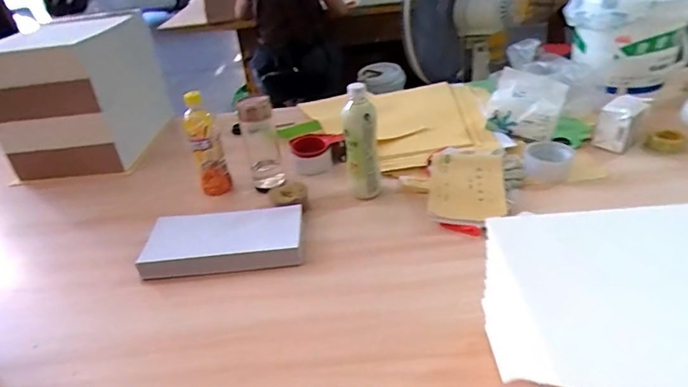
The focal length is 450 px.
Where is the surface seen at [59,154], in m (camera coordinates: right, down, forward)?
(-0.665, -0.091, 1.051)

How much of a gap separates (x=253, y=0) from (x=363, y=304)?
1752mm

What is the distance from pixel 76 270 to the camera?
2.623 feet

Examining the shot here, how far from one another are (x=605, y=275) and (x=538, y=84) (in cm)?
61.6

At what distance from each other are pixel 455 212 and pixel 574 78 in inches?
19.13

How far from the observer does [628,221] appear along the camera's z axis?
0.47 m

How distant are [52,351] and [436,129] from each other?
0.83 m

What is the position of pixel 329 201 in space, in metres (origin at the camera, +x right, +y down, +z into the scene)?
(-0.029, 0.016, 0.884)

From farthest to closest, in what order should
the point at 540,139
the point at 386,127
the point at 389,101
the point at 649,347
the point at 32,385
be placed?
the point at 389,101, the point at 386,127, the point at 540,139, the point at 32,385, the point at 649,347

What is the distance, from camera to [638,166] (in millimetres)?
862

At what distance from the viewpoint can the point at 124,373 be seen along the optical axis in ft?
1.89

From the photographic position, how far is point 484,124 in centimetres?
103.8

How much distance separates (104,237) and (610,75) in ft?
3.83

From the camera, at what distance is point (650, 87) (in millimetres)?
1069

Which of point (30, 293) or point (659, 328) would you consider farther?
point (30, 293)

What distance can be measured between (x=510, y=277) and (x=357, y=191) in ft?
1.29

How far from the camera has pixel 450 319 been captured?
0.61 metres

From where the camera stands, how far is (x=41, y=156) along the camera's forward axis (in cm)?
104.6

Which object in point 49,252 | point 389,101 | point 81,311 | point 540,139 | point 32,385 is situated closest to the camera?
point 32,385

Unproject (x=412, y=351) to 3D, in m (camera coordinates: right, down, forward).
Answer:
(0.087, 0.201, 0.573)

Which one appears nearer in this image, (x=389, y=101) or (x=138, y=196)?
(x=138, y=196)

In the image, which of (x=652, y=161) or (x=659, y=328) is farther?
(x=652, y=161)

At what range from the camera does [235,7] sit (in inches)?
87.08
